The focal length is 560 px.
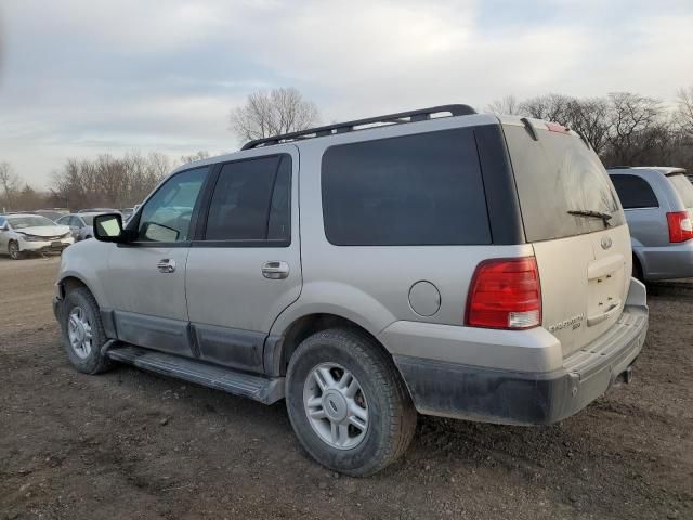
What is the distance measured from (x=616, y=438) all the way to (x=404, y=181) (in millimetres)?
2142

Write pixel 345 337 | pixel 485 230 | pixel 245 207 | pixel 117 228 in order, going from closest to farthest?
pixel 485 230 → pixel 345 337 → pixel 245 207 → pixel 117 228

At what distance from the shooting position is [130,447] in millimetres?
3703

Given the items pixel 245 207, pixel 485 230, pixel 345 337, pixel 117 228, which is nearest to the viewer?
pixel 485 230

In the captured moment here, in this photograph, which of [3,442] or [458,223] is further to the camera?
[3,442]

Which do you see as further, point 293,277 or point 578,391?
point 293,277

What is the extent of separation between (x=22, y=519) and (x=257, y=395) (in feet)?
4.50

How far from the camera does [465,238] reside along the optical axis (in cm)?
269

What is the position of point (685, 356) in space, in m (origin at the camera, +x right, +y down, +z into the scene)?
(3.06, 0.87, 5.03)

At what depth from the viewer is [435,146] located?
2.88m

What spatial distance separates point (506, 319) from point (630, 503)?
1.20m

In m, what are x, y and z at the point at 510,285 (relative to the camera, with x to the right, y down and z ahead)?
(0.75, 0.12, 2.56)

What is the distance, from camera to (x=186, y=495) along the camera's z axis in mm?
3084

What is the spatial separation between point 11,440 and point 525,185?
3.79 meters

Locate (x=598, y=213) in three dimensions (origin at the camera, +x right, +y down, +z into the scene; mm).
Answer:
(1491, -273, 3299)

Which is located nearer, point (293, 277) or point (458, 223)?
point (458, 223)

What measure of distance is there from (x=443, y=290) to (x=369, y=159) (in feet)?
2.97

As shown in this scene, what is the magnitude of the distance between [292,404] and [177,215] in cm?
181

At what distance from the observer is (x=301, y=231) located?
3354 millimetres

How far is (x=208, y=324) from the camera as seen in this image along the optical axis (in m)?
3.91

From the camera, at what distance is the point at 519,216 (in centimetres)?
262

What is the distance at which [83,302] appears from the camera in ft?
16.9

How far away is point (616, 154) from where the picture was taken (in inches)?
2847
